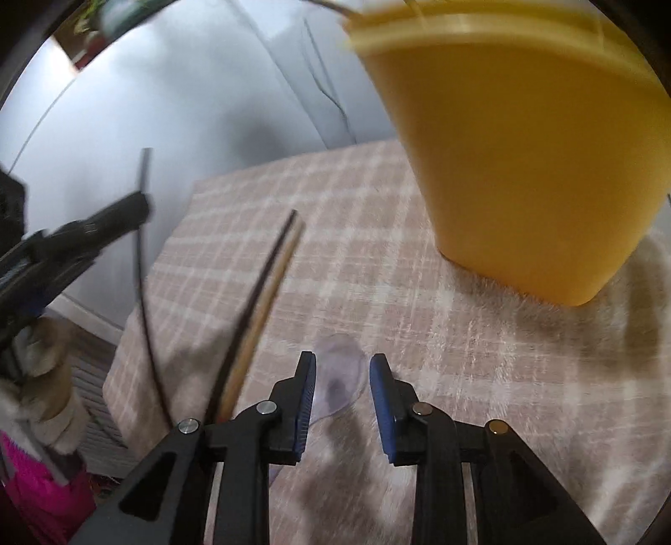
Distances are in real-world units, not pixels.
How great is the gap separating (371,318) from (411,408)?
81mm

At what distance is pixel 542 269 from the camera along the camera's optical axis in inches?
3.67

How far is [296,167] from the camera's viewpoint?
0.288 m

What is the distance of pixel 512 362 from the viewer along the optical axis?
10.7 cm

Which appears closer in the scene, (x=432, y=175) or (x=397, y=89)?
(x=397, y=89)

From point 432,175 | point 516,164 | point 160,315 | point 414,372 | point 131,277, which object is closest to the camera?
point 516,164

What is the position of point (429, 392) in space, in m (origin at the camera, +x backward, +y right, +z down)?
(-0.119, 0.047, 0.052)

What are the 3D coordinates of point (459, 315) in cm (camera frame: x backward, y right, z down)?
(-13.3, 6.8, 1.4)

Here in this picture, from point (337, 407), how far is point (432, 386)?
0.176 ft

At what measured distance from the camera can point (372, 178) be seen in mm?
220

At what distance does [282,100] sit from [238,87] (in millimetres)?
103

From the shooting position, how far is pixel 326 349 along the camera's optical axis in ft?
0.515

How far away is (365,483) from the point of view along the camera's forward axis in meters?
0.106

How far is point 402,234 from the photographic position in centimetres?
17.6

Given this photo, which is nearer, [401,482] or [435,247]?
[401,482]

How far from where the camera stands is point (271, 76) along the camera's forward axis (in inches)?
14.56

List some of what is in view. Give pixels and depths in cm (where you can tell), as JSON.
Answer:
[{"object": "clear plastic spoon", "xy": [340, 377]}, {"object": "cup", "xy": [524, 168], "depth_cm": 5.8}, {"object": "pink sleeve", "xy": [37, 482]}]

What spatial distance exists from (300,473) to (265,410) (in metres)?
0.083
